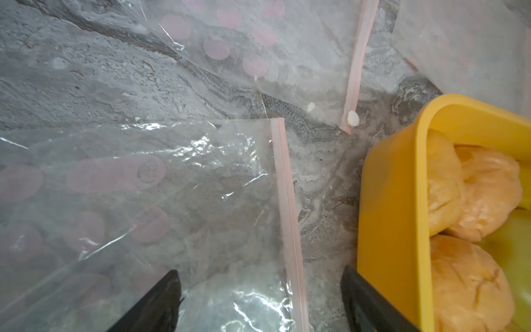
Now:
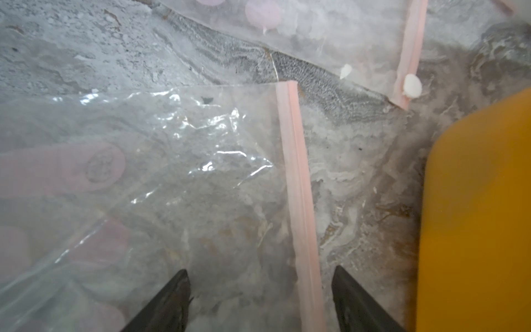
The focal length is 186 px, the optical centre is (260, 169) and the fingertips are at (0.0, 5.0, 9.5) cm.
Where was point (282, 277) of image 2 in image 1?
[271, 245]
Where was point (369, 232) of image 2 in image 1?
[327, 215]
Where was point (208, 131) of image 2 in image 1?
[223, 150]
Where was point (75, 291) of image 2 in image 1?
[131, 258]
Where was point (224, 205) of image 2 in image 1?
[231, 199]
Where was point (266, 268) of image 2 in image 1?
[260, 239]
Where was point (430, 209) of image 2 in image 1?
[363, 198]
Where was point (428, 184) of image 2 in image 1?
[362, 182]
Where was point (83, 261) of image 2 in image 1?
[136, 237]
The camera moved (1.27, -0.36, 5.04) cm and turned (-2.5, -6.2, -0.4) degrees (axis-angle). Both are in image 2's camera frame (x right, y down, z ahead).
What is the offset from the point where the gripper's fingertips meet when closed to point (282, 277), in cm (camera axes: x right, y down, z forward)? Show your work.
In image 1: (271, 245)
Lens distortion: small
Corrected for the turn = (271, 245) rotated by (2.5, 6.2, 0.4) degrees = (291, 237)
Disparity in y = 237 - 277 = -40 px
Pixels from centre = 237 - 169 = 68 px
Depth = (focal length * move down - pixels from centre * move ahead) / disparity = (186 * (-0.36) - 68 * 5.04) / (-40) = (-66.96 - 342.72) / (-40) = -409.68 / (-40) = 10.2 cm
Right of the camera: about 1.2 cm
Down from the camera: about 5.5 cm
From the fingertips = (right, down, depth) - fingertips = (1.2, 5.5, 10.2) - (0.0, 5.0, 9.5) = (1.2, 0.5, 0.7) cm
Would closing now pinch that exact spot? yes
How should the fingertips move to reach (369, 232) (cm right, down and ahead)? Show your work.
In image 1: (327, 215)
Lens distortion: small
Corrected for the turn = (327, 215) rotated by (2.5, 6.2, 0.4) degrees = (350, 209)
Disparity in y = 209 - 232 = -23 px
Pixels from centre = 209 - 169 = 40 px
Depth = (focal length * move down - pixels from centre * move ahead) / disparity = (186 * (-0.36) - 40 * 5.04) / (-23) = (-66.96 - 201.6) / (-23) = -268.56 / (-23) = 11.7 cm
Right of the camera: about 6.8 cm
Down from the camera: about 3.7 cm
From the fingertips = (right, down, depth) - fingertips = (6.8, 3.7, 11.7) - (0.0, 5.0, 9.5) = (6.8, -1.3, 2.2) cm
Would closing now pinch that exact spot? no
